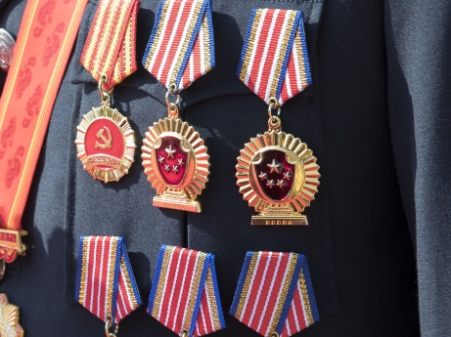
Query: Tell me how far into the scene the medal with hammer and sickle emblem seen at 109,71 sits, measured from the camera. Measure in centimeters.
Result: 81.5 cm.
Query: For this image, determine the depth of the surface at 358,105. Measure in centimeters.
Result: 78.3 cm.
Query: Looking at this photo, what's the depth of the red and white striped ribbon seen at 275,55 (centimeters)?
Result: 78.5 cm.
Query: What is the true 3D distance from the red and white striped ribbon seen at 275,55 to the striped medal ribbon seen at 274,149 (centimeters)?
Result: 4.6 cm.
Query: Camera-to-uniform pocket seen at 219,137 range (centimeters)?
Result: 80.3 cm.
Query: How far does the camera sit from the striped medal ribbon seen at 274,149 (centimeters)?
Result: 78.9 cm.
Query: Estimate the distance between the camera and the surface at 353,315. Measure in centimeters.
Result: 80.0 cm.
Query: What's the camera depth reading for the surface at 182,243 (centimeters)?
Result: 81.3 cm.
